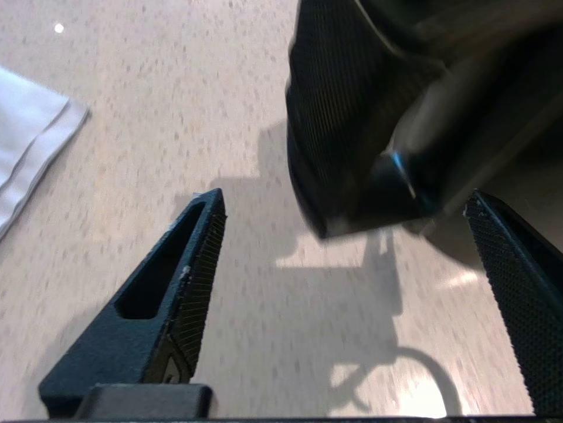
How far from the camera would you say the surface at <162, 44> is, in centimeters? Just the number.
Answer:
28.0
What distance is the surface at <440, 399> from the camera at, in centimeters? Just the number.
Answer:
19.3
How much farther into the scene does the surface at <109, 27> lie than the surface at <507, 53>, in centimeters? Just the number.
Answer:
20.1
